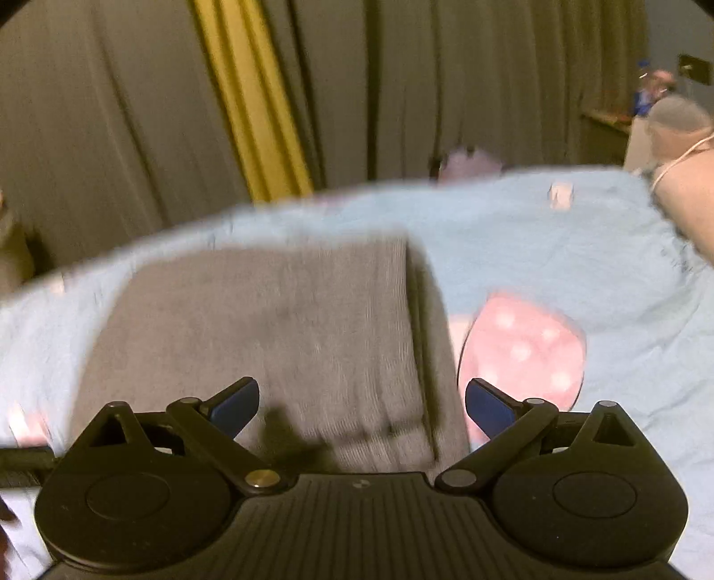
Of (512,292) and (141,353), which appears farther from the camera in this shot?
(512,292)

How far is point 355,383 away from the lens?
0.522 ft

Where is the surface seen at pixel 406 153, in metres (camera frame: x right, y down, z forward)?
(0.156, -0.516, 1.054)

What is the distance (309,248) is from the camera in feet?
0.79

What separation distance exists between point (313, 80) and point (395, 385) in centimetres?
105.9

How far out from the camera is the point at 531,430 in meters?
0.07

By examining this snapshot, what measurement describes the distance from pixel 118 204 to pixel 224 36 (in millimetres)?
796

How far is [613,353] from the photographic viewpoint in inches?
7.81

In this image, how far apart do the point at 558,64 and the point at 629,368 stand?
1147 millimetres

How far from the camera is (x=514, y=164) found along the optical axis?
1.04 meters

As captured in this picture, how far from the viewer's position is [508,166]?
1038 millimetres

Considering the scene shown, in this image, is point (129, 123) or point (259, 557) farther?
point (129, 123)

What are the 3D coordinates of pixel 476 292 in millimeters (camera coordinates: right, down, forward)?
(100, -10, 278)

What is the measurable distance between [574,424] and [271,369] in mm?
161

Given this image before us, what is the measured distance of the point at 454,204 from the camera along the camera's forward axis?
0.40 meters

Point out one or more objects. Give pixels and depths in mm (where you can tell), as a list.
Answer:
- pants (276, 330): 208 mm
- pink plush (687, 178)

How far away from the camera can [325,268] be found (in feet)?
0.73

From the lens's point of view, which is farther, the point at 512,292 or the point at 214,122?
the point at 214,122
